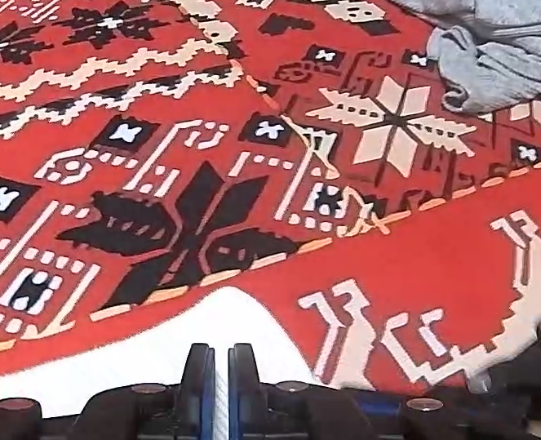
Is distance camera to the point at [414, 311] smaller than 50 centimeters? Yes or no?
yes
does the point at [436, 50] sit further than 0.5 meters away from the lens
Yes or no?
no
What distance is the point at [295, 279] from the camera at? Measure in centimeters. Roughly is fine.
It's about 25 centimeters away.
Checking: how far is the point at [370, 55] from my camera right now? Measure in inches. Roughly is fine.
I'd say 15 inches.
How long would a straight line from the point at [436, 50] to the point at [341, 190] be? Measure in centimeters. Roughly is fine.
I get 17 centimeters.
